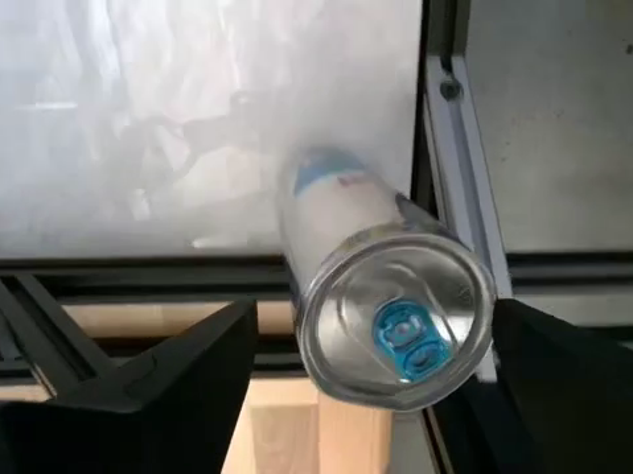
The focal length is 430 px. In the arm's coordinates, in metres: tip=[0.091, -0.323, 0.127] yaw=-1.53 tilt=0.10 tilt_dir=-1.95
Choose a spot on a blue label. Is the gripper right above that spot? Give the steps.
Blue label: pixel (391, 316)
Going straight down, the gripper lands at: (366, 287)
Offset right in the picture ~ 0.007 m
Offset up in the picture ~ -0.007 m
Picture right, in the arm's axes = (cos(yaw), sin(yaw)) = (cos(-1.53), sin(-1.53)) = (0.041, -0.999)
Picture up, in the arm's axes = (-sin(yaw), cos(yaw)) = (0.999, 0.041)
Move = offset right * picture right + offset up * picture up = 0.007 * (0.041, -0.999) + (-0.007) * (0.999, 0.041) = (-0.007, -0.007) m
Goal = tip + move = (0.091, -0.323) + (-0.007, -0.007) = (0.084, -0.330) m
Distance to move = sqrt((-0.007)**2 + (-0.007)**2) = 0.010 m
Lined up (within 0.02 m)? 0.010 < 0.02, so yes
